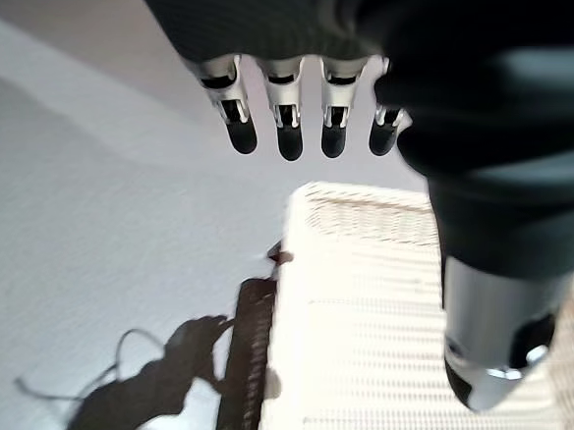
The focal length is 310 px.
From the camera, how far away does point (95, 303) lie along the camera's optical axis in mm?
473

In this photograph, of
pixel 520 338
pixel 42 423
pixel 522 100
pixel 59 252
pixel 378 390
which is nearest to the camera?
pixel 522 100

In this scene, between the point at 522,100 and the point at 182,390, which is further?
the point at 182,390

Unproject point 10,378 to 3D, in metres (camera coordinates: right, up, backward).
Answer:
(-0.359, -0.213, -0.393)

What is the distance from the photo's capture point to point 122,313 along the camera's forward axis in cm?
47.8

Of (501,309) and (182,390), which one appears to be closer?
(501,309)

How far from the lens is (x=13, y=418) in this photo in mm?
372

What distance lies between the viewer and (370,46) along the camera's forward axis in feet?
0.217

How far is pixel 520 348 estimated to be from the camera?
0.068 m

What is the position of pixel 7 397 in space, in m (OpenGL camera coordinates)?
(-0.355, -0.232, -0.382)

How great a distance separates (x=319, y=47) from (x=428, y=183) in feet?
0.135

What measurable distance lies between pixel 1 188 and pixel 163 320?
1.149ft

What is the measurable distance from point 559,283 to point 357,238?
12.92 inches

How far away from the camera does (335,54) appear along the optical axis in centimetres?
7.9

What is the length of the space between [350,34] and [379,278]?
325 millimetres

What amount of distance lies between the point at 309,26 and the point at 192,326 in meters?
0.510

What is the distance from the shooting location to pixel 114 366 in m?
0.437

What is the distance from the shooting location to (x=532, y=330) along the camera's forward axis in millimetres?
65

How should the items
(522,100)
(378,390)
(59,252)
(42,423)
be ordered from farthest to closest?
(59,252) → (42,423) → (378,390) → (522,100)

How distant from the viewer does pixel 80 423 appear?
391mm

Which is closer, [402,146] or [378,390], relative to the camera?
[402,146]

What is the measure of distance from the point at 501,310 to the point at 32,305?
0.572m

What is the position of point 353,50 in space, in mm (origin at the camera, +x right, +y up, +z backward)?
(16, 40, -78)
